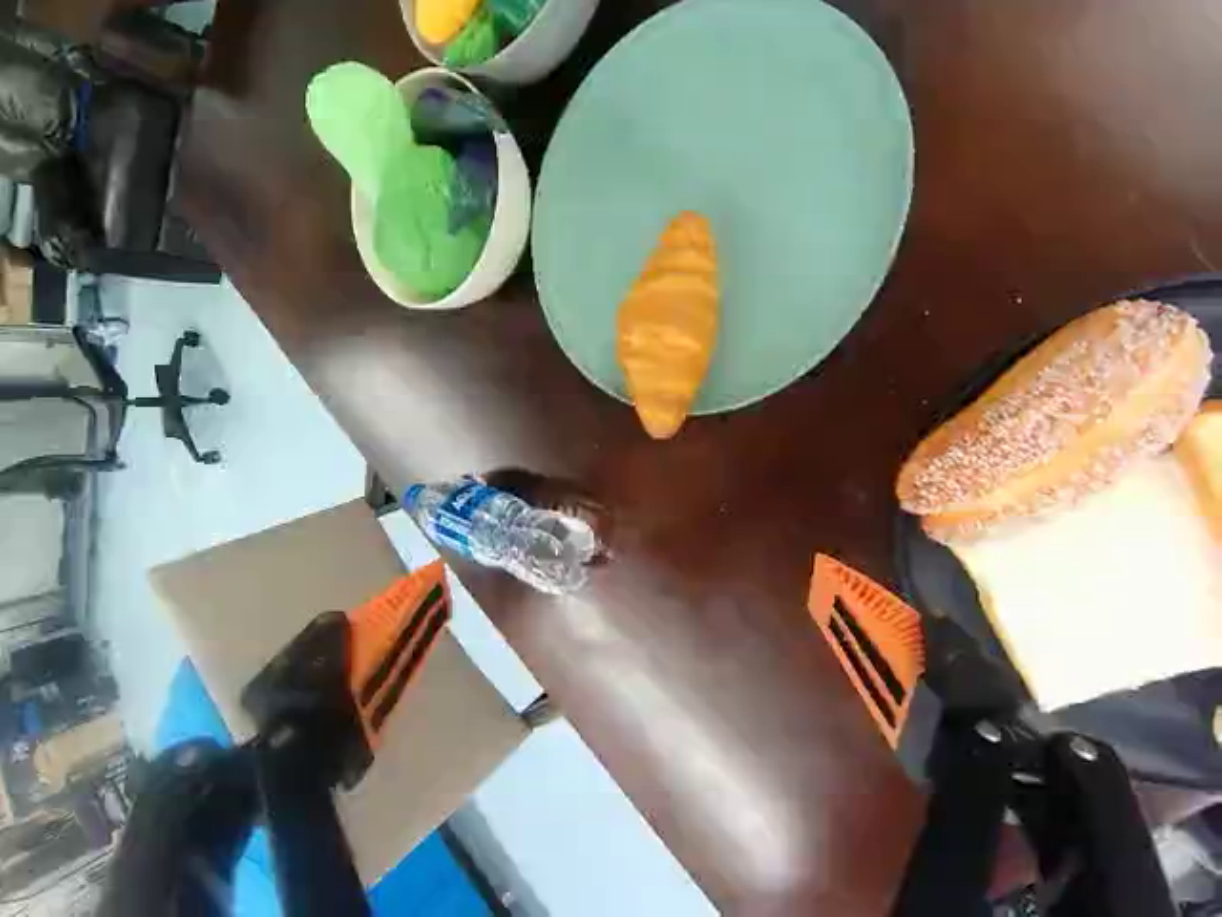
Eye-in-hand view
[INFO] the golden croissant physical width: 2.5 inches.
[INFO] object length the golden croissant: 5.5 inches.
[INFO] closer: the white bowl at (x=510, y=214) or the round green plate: The round green plate.
